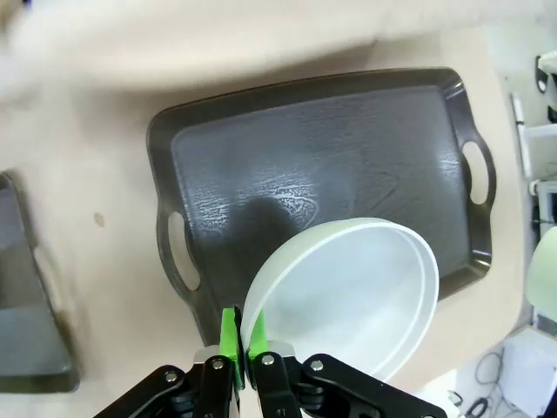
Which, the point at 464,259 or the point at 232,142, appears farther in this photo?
the point at 464,259

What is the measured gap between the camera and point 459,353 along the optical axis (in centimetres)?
40.6

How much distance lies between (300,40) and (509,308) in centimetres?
52.9

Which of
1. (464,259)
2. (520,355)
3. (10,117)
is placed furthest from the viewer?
(520,355)

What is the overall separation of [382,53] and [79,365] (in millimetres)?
558

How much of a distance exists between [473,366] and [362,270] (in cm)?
196.3

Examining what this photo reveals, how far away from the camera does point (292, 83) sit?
1.000ft

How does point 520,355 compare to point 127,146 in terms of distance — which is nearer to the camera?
point 127,146

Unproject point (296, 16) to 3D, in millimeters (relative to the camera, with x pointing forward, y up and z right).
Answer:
(326, 238, 29)

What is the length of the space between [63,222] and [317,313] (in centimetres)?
30.4

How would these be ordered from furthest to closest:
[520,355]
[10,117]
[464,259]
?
1. [520,355]
2. [464,259]
3. [10,117]

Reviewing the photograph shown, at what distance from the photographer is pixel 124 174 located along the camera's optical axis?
1.037 feet

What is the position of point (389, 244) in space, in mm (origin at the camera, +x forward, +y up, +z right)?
(154, -15, 60)

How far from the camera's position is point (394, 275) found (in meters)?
0.161

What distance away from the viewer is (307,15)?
32.8 centimetres

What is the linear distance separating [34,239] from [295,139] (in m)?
0.332

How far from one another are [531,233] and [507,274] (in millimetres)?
1593

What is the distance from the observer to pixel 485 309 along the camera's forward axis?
405 mm

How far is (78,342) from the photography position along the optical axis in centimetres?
32.4

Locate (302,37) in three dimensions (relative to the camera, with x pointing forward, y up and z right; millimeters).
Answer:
(330, 209, 36)

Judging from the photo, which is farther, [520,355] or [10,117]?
[520,355]

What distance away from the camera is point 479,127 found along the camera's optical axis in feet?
1.228

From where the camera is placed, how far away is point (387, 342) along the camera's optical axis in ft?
0.558
